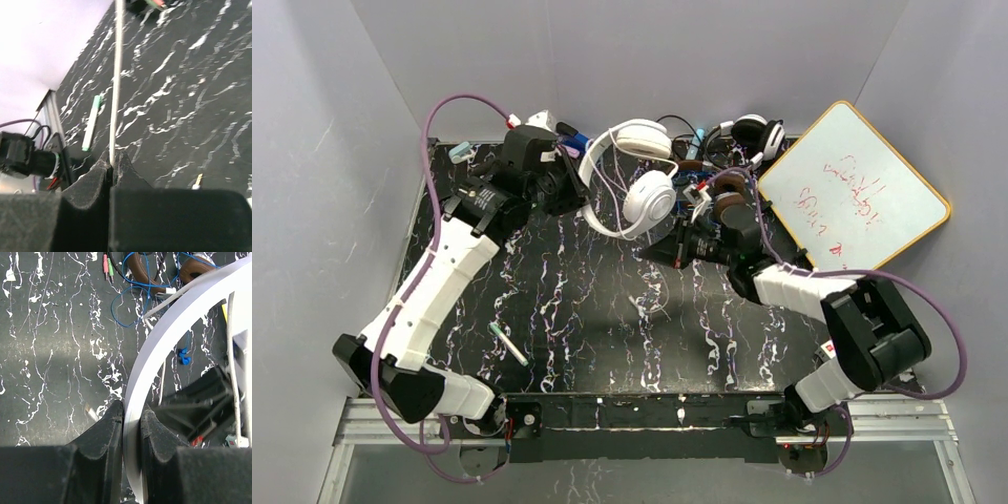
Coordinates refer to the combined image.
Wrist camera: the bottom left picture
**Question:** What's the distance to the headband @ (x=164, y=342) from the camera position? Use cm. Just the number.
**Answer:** 9.9

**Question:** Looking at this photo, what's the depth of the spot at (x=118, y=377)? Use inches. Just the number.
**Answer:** 18.7

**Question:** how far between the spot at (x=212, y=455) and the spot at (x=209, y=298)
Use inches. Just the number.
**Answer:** 3.1

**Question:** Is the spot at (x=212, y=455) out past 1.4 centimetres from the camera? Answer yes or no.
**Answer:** yes

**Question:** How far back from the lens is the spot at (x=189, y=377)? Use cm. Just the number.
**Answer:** 56.4

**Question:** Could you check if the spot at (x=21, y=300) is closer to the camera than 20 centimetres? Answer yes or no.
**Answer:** no

